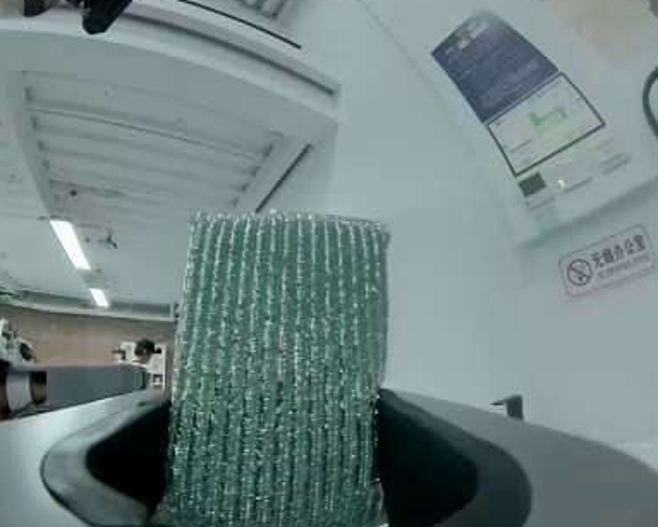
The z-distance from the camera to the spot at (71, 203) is 166.8 cm.
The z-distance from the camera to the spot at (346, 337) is 10.2 cm.
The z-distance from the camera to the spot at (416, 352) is 89.2 cm.
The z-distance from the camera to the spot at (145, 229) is 233.1 cm.
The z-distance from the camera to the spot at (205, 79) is 101.0 cm.
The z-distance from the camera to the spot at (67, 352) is 319.5 cm.
